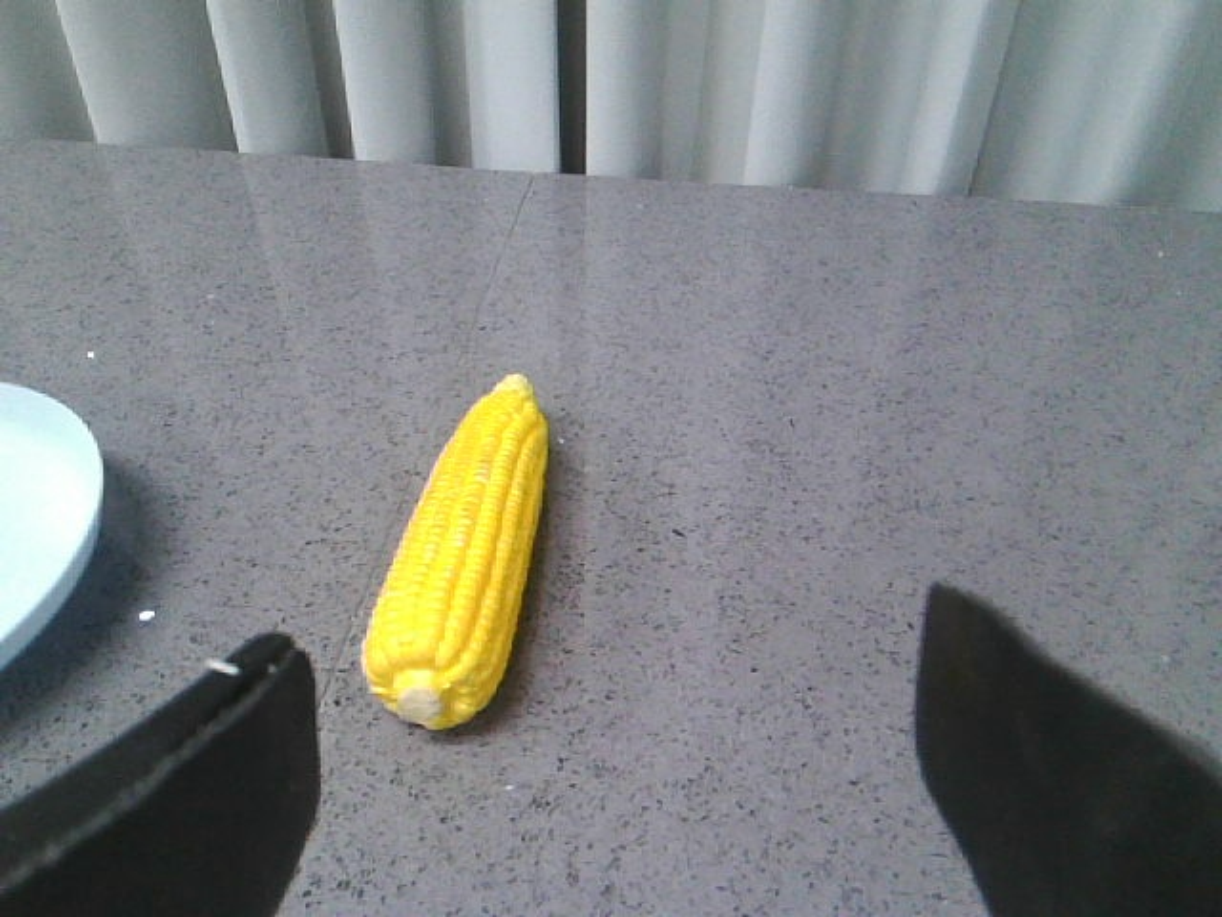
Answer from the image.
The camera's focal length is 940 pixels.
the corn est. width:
4.6 cm.
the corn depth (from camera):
32.7 cm.
